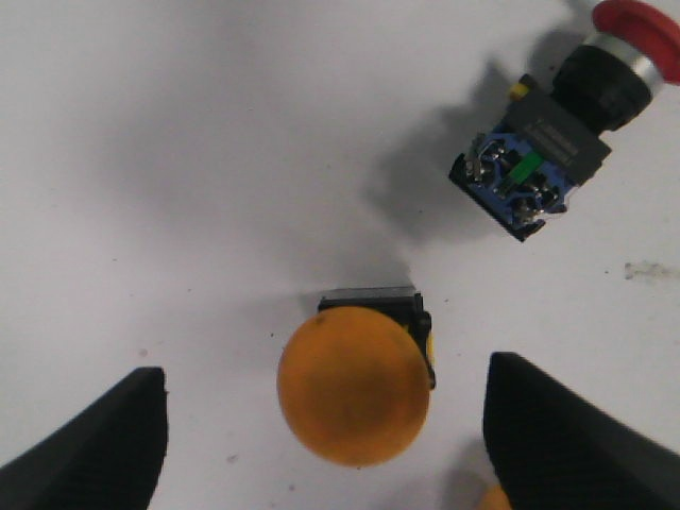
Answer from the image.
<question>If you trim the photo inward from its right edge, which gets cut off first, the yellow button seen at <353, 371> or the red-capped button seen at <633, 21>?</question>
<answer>the red-capped button</answer>
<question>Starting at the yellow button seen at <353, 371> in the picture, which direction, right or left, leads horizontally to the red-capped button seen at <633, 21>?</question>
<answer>right</answer>
